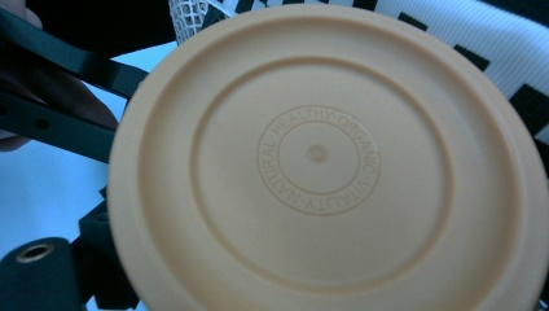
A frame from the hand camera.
[INFO] the spot at [82, 166] distance to camera: 0.292 metres.
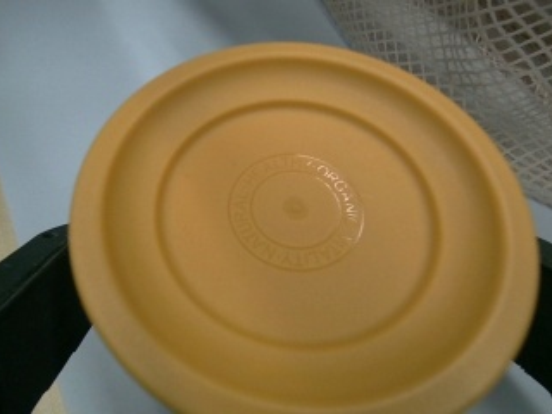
[INFO] the spot at [295, 316] distance to camera: 0.061 metres.
